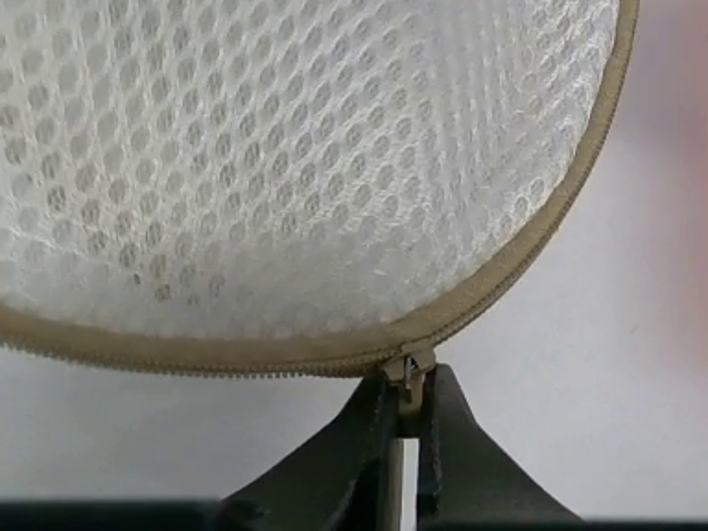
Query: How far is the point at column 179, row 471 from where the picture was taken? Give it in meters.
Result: 0.267 meters
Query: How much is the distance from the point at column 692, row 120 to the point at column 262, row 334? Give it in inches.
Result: 14.6 inches
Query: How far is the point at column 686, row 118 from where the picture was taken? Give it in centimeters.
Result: 40.2 centimeters
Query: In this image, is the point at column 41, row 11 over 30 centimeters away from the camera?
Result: no
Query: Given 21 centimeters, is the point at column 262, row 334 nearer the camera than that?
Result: yes
